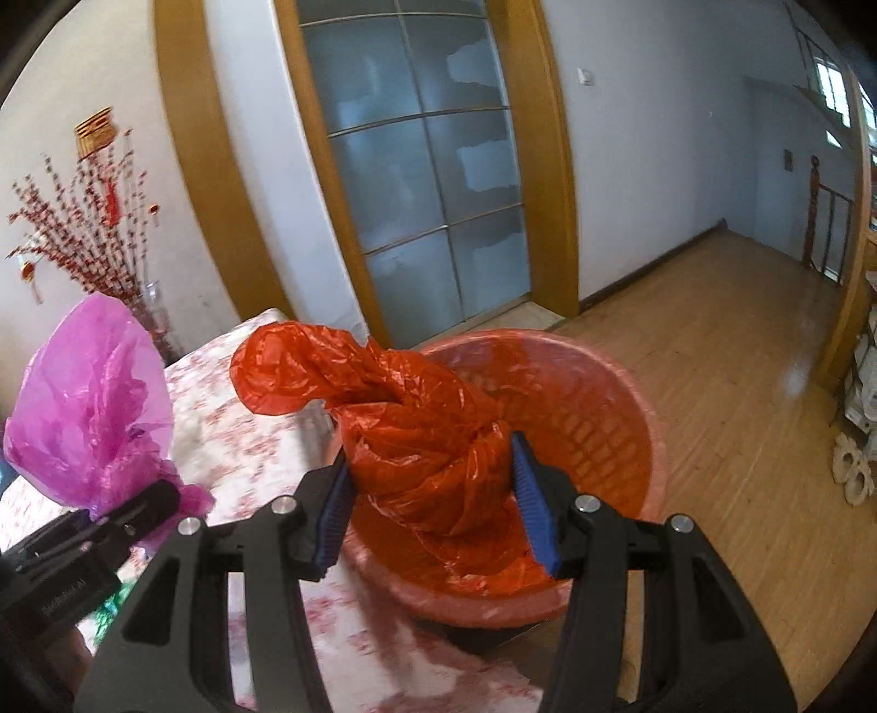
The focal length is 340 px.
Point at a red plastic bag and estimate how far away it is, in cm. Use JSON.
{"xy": [425, 439], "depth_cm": 9.9}
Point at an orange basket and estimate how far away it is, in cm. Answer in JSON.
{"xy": [586, 419], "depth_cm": 32.9}
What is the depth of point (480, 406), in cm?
11.7
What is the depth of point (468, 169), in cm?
131.3
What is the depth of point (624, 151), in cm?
131.0
